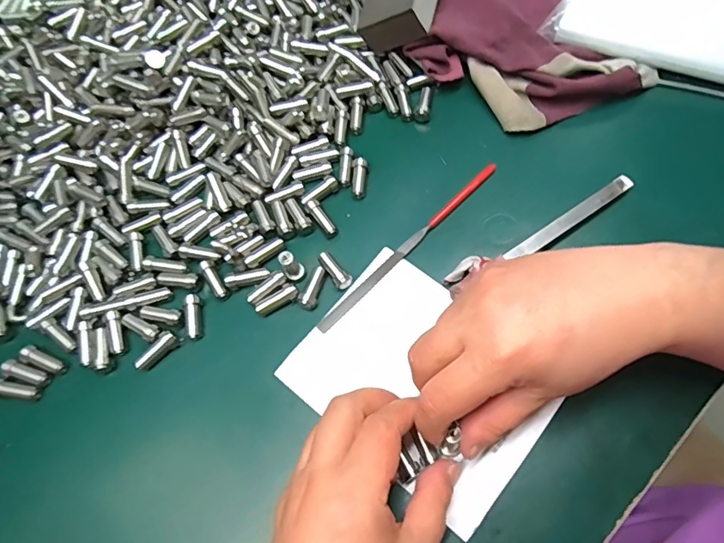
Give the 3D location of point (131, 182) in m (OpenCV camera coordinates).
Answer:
(-0.155, -0.060, 0.355)

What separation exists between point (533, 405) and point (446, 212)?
0.458ft

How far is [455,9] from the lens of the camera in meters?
0.35

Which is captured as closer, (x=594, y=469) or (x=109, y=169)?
(x=594, y=469)

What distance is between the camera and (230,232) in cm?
32.9

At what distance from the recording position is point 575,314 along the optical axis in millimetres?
205

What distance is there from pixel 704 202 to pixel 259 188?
290mm

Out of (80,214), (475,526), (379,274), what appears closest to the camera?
(475,526)

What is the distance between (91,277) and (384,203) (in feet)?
0.63

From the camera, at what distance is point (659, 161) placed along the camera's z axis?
0.31 m

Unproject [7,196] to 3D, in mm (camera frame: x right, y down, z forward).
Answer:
(-241, -51, 365)

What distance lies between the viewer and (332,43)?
371mm

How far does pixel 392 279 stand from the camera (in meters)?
0.31

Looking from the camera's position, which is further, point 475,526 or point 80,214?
point 80,214

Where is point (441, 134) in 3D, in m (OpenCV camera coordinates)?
(0.058, -0.098, 0.354)

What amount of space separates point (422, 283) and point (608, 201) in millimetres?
130

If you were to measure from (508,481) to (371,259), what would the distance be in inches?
5.95

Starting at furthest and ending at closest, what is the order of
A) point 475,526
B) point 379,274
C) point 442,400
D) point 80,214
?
point 80,214 → point 379,274 → point 475,526 → point 442,400

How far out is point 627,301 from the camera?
20.6 cm

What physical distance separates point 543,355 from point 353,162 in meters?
0.19

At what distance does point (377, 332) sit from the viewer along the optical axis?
0.30 m

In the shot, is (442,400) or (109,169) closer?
(442,400)

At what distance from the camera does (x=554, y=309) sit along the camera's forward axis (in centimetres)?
20.5
